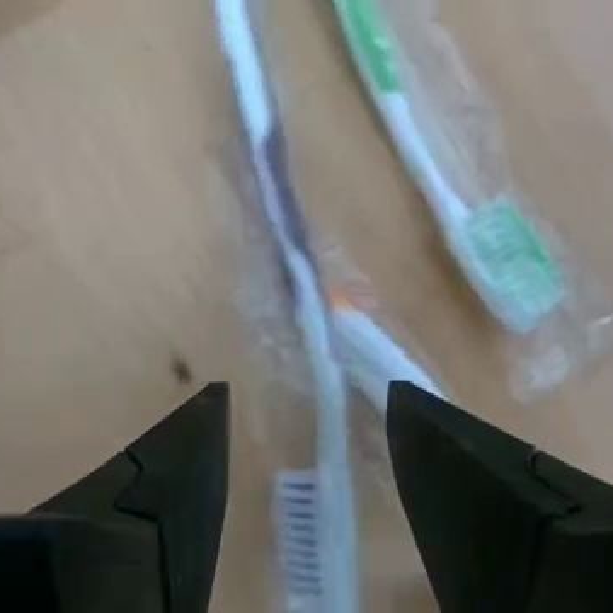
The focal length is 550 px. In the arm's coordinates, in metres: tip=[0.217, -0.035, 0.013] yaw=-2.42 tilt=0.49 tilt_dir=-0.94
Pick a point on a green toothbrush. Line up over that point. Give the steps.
Green toothbrush: pixel (438, 171)
Going straight down, the gripper lands at: (293, 399)
Offset right in the picture ≈ 0.036 m
Offset up in the picture ≈ 0.056 m
Picture right, in the arm's axes = (cos(yaw), sin(yaw)) = (cos(-2.42), sin(-2.42)) = (-0.751, -0.661)
Picture up, in the arm's axes = (-sin(yaw), cos(yaw)) = (0.661, -0.751)
Move = offset right × picture right + offset up × picture up = 0.036 × (-0.751, -0.661) + 0.056 × (0.661, -0.751) = (0.010, -0.066) m
New position = tip + move = (0.217, -0.035) + (0.010, -0.066) = (0.227, -0.101) m
Length of the move = √(0.010² + (-0.066)²) = 0.067 m
Already lined up (within 0.02 m)? 0.067 ≥ 0.02, so no
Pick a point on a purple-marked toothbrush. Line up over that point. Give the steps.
Purple-marked toothbrush: pixel (303, 298)
Going straight down, the gripper lands at: (293, 399)
Offset right in the picture ≈ 0.002 m
Offset up in the picture ≈ 0.024 m
Picture right, in the arm's axes = (cos(yaw), sin(yaw)) = (cos(-2.42), sin(-2.42)) = (-0.751, -0.661)
Picture up, in the arm's axes = (-sin(yaw), cos(yaw)) = (0.661, -0.751)
Move = offset right × picture right + offset up × picture up = 0.002 × (-0.751, -0.661) + 0.024 × (0.661, -0.751) = (0.014, -0.019) m
New position = tip + move = (0.217, -0.035) + (0.014, -0.019) = (0.231, -0.054) m
Length of the move = √(0.014² + (-0.019)²) = 0.024 m
Already lined up (within 0.02 m)? 0.024 ≥ 0.02, so no
